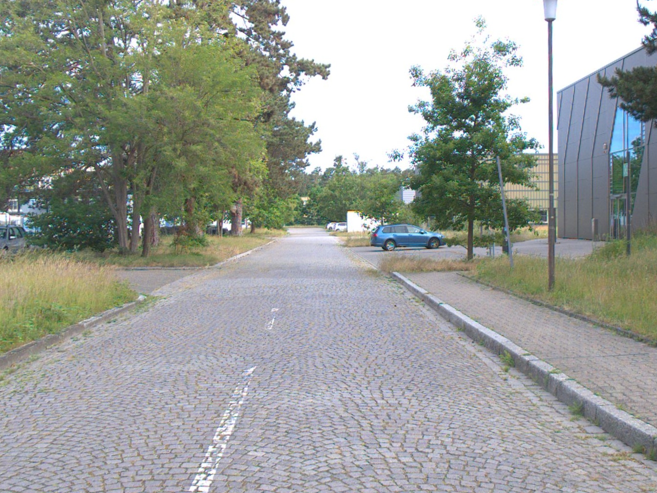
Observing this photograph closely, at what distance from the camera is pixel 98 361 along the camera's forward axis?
944cm

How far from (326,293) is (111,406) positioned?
37.2ft

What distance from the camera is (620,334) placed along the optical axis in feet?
33.1

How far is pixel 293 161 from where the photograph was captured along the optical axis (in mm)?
62273

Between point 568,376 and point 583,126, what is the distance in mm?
45845

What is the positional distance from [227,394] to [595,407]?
10.6 ft

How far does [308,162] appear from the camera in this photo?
238 ft

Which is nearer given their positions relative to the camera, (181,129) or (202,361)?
(202,361)

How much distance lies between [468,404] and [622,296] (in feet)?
21.6

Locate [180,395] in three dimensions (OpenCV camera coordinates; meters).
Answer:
(-1.34, 1.29, 7.24)

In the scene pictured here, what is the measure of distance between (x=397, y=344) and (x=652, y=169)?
111 feet

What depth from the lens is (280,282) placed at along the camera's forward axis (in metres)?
21.1

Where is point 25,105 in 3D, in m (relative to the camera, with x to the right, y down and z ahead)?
(-11.86, -5.25, 31.07)

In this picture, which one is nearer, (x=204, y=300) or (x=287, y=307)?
(x=287, y=307)

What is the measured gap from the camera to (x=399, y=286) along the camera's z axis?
66.4 feet

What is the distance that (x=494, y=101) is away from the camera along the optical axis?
85.1ft

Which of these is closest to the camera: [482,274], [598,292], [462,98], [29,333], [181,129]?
[29,333]

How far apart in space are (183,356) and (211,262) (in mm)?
21633

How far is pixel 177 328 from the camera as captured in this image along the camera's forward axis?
40.3 ft

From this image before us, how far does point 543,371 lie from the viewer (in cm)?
822

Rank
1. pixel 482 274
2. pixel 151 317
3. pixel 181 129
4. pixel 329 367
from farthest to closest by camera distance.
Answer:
pixel 181 129
pixel 482 274
pixel 151 317
pixel 329 367

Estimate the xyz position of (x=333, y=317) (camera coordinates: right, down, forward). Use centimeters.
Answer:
(9, 113, 1324)

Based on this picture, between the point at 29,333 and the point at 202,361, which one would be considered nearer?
the point at 202,361
